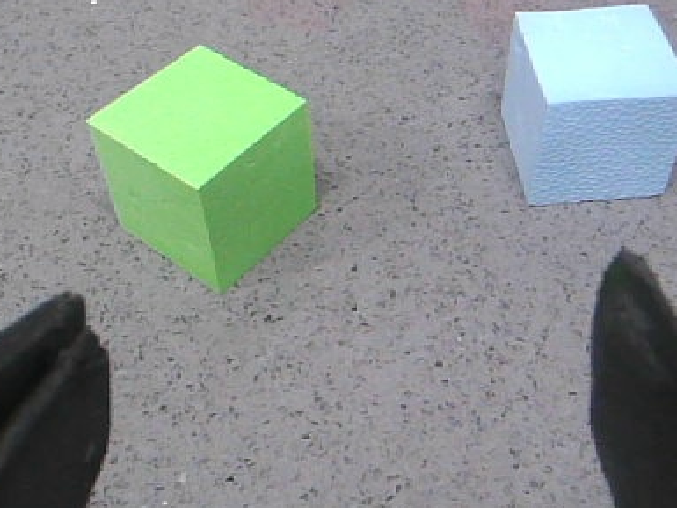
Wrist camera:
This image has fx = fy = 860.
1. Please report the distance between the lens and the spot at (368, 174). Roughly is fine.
Roughly 39 centimetres
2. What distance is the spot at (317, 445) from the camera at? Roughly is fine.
Roughly 31 centimetres
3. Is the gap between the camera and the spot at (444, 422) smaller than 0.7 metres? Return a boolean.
True
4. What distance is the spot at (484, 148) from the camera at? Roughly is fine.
Roughly 40 centimetres
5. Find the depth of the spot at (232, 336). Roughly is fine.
Roughly 34 centimetres
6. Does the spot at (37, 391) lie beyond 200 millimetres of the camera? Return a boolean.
False
